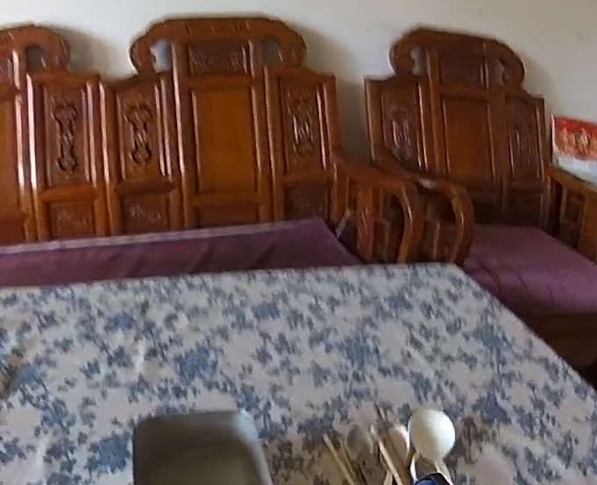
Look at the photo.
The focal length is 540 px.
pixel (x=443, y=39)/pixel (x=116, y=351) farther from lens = pixel (x=443, y=39)
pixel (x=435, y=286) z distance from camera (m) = 0.99
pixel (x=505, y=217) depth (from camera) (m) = 1.80
